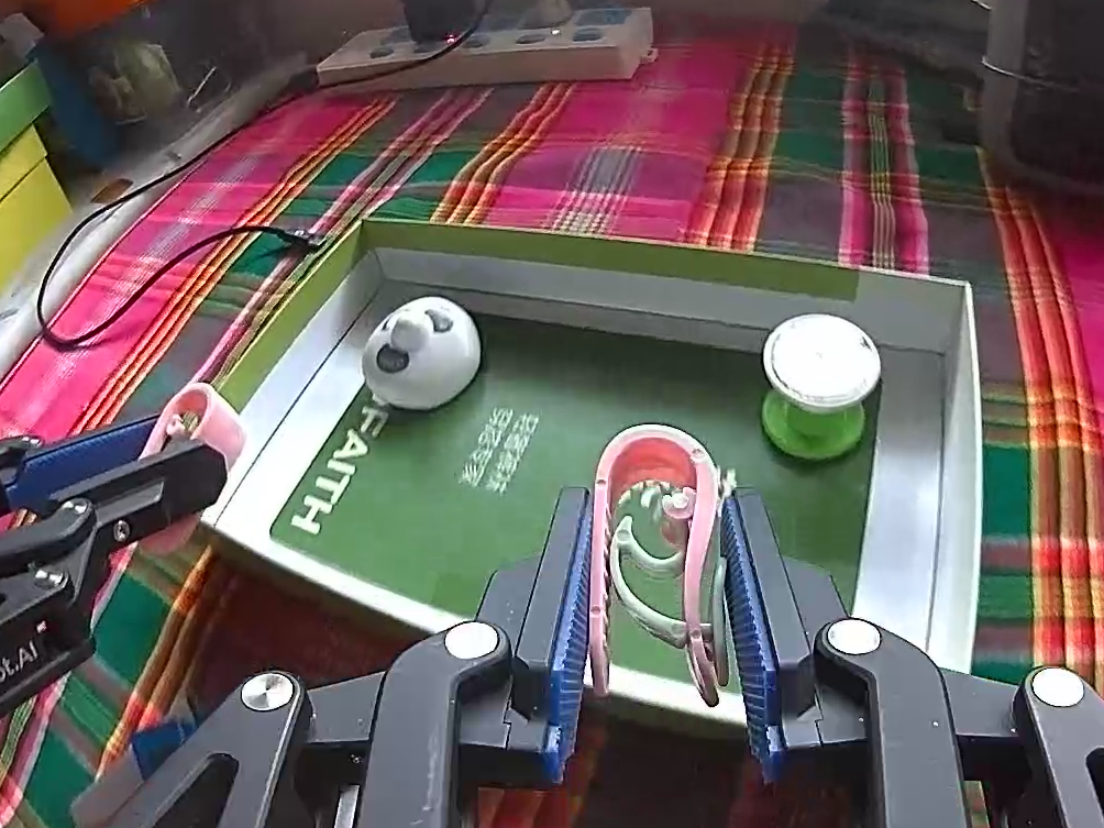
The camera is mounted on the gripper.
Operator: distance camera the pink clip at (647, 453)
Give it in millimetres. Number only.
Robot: 122
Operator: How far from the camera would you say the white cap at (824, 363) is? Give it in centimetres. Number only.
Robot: 19.1
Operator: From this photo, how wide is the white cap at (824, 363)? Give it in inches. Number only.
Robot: 1.4
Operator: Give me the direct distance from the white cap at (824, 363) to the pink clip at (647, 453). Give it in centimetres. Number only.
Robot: 8.7
